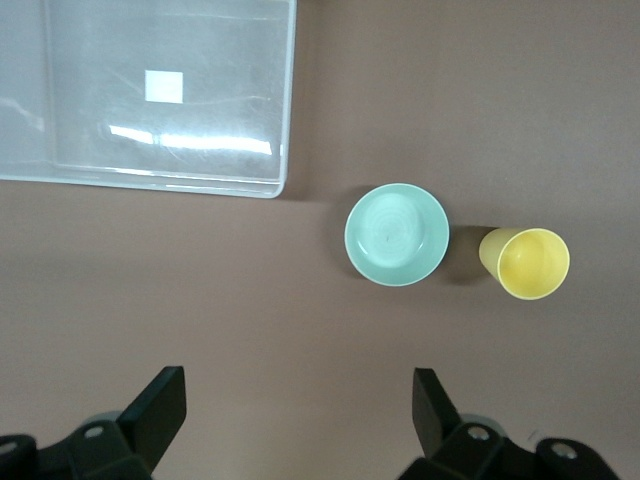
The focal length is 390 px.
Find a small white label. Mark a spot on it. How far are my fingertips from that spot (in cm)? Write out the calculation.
Where the fingertips would meet: at (298, 390), depth ~ 16.4 cm
Small white label: at (163, 85), depth ~ 46.3 cm
Ahead = object depth - fingertip depth = 46.3 - 16.4 = 29.9 cm
Right of the fingertips ~ -18.2 cm
Down from the fingertips ~ -25.3 cm
Distance = sqrt(ahead**2 + right**2 + down**2) = sqrt(29.9**2 + (-18.2)**2 + (-25.3)**2) = 43.2 cm
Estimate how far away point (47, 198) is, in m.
0.492
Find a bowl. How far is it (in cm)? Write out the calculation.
Position in the image: (396, 230)
Edge pixels: (345, 235), (448, 235)
Size in pixels = 448 - 345 = 103 px
Actual size ~ 12.0 cm
Depth = focal length * actual size / size in pixels = 390 * 12.0 / 103 = 45.4 cm
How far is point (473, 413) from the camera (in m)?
0.532
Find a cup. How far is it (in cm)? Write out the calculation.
Position in the image: (527, 259)
Edge pixels: (524, 229), (524, 299)
Size in pixels = 299 - 229 = 70 px
Actual size ~ 8.1 cm
Depth = focal length * actual size / size in pixels = 390 * 8.1 / 70 = 45.1 cm
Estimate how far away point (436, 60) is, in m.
0.454
